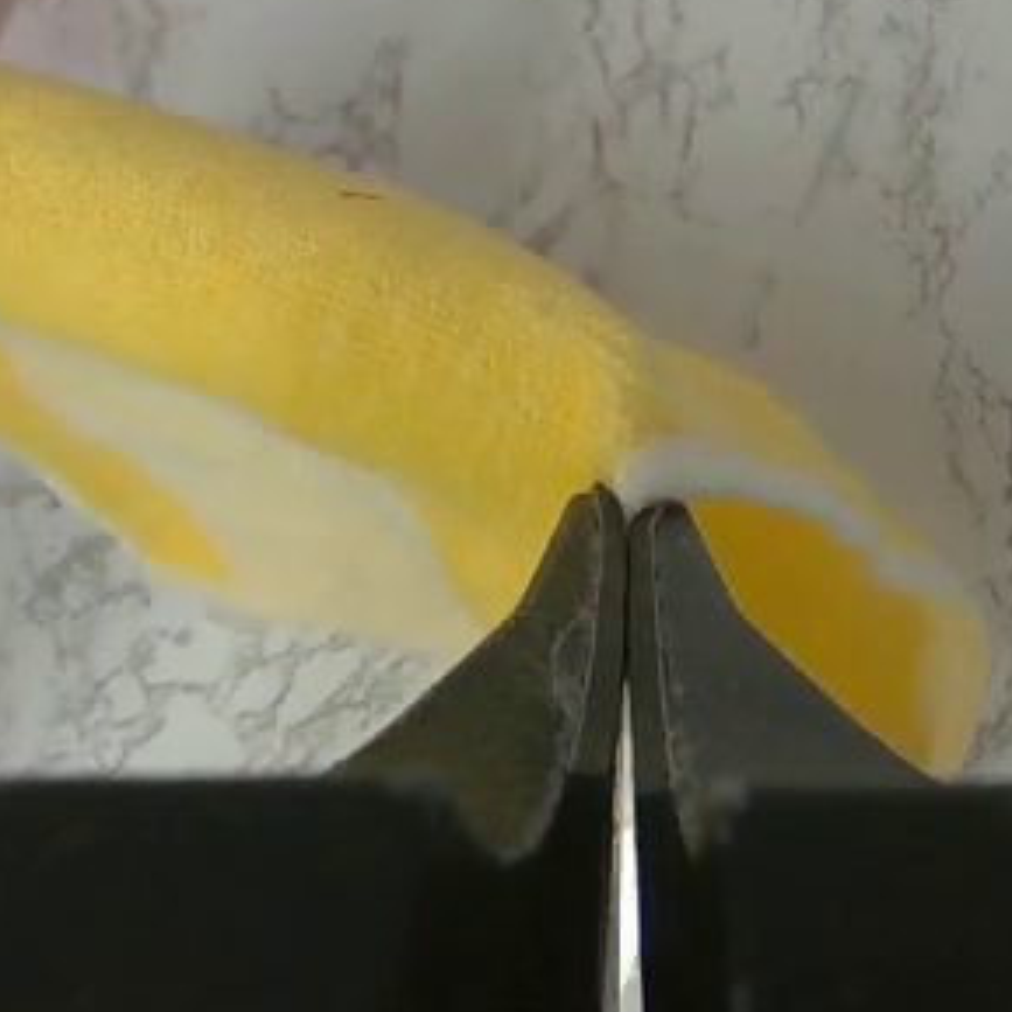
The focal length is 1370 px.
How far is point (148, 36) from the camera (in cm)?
48.3
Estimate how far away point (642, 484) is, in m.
0.15
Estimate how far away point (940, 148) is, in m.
0.36
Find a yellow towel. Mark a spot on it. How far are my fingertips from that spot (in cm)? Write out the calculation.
Where the fingertips would meet: pixel (630, 534), depth ≈ 14.9 cm
Yellow towel: pixel (330, 400), depth ≈ 18.3 cm
Ahead = object depth - fingertip depth = 18.3 - 14.9 = 3.4 cm
Right of the fingertips ≈ -4.1 cm
Down from the fingertips ≈ -1.3 cm
Total distance = √(ahead² + right² + down²) = √(3.4² + (-4.1)² + (-1.3)²) = 5.5 cm
